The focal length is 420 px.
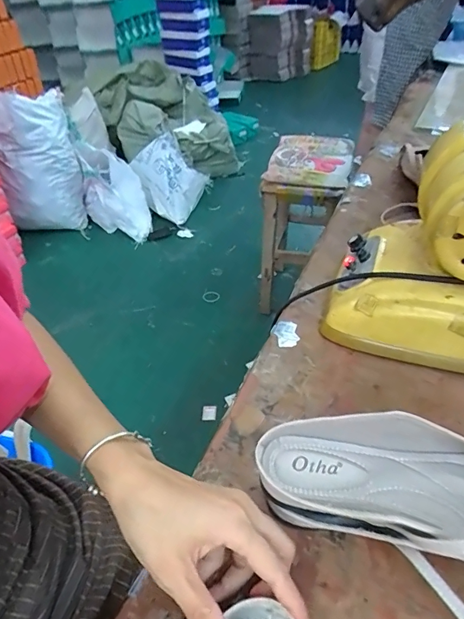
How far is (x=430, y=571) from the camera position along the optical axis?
274mm

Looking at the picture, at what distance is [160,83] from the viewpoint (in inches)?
99.58

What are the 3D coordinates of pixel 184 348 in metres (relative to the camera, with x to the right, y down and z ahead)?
(-0.172, 0.140, 1.524)

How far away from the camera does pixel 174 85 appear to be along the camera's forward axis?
2549 millimetres

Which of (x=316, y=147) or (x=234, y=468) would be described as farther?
(x=316, y=147)

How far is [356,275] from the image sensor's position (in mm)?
471

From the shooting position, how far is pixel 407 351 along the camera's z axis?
450mm

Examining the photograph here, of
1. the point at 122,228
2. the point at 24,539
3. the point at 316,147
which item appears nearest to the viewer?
the point at 24,539

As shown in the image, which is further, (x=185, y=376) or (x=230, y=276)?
(x=230, y=276)

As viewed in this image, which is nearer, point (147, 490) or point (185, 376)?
point (147, 490)

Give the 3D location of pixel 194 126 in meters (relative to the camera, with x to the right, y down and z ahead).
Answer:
(-0.216, -1.036, 2.429)

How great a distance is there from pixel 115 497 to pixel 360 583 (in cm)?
18.7

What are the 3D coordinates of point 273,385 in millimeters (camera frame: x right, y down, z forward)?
(44, 80, 445)

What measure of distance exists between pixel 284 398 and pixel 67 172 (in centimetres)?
202.7

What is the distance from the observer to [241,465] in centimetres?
37.9

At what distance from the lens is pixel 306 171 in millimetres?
1262

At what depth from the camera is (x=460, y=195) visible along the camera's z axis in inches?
14.10

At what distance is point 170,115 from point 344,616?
2.61 metres

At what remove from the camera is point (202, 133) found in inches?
96.56

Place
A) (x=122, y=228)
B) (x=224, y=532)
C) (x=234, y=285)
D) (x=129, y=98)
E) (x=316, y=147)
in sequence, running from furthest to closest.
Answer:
(x=129, y=98) → (x=122, y=228) → (x=234, y=285) → (x=316, y=147) → (x=224, y=532)

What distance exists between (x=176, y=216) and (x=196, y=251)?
0.713ft

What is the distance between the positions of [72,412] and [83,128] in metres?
2.38

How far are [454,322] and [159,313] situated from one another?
1335 mm
